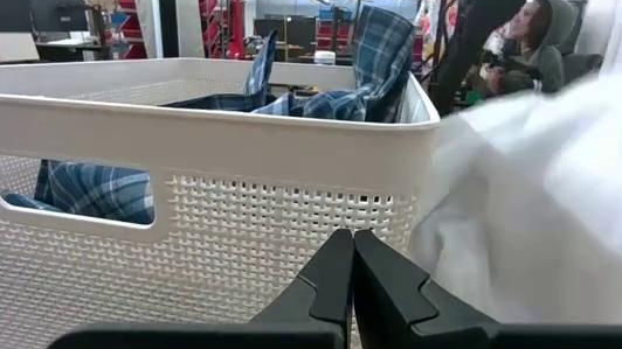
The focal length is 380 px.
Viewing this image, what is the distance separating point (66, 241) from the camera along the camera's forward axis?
0.167m

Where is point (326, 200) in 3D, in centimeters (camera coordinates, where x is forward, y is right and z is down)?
(13.7, 0.6, 0.9)

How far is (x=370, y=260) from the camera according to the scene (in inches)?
3.20

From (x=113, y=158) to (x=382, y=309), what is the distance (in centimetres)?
11.8

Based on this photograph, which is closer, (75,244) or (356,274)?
(356,274)

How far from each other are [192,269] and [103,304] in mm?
47

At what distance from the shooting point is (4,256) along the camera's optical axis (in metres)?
0.170

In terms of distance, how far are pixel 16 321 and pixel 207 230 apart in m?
0.114

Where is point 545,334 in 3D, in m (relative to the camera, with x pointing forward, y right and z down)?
(0.034, 0.022, 0.015)

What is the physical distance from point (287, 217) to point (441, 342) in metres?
0.098

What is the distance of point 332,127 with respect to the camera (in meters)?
0.128

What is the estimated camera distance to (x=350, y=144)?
13.0cm

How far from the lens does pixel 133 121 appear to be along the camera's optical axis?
5.33 inches

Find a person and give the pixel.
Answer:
(523, 44)

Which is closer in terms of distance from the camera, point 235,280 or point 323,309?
point 323,309

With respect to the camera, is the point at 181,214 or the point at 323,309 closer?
the point at 323,309

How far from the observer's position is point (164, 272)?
16.1 cm

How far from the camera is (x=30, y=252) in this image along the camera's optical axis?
173 mm

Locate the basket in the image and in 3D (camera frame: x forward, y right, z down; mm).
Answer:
[179, 204], at (149, -51, 12)
